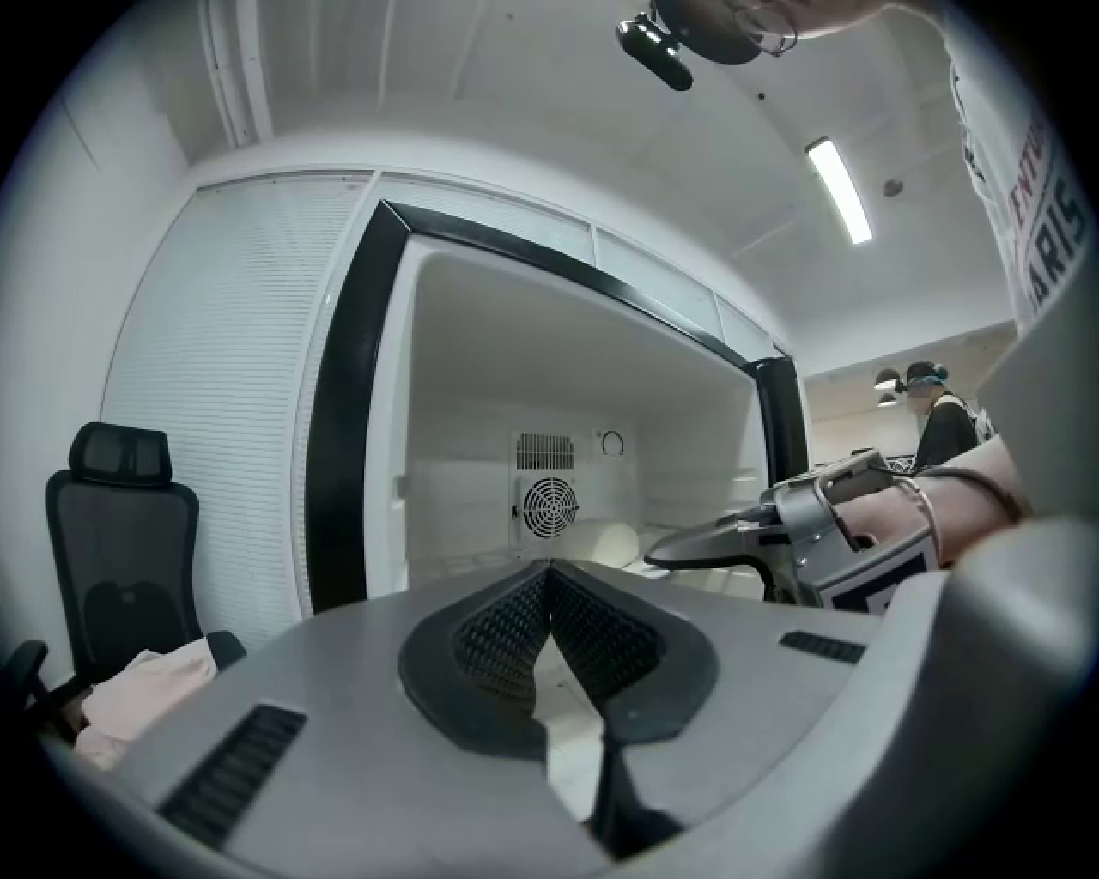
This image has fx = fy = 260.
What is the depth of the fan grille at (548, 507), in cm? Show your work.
Real size ≈ 7.9 cm
Edge pixels: (528, 528), (570, 485)
Size in pixels = √((570 − 528)² + (528 − 485)²) = 60 px
Depth = focal length × real size / size in pixels = 260 × 7.9 / 60 = 34.2 cm
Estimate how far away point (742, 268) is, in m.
2.01
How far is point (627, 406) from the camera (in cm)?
34.5
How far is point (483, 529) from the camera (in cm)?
28.8
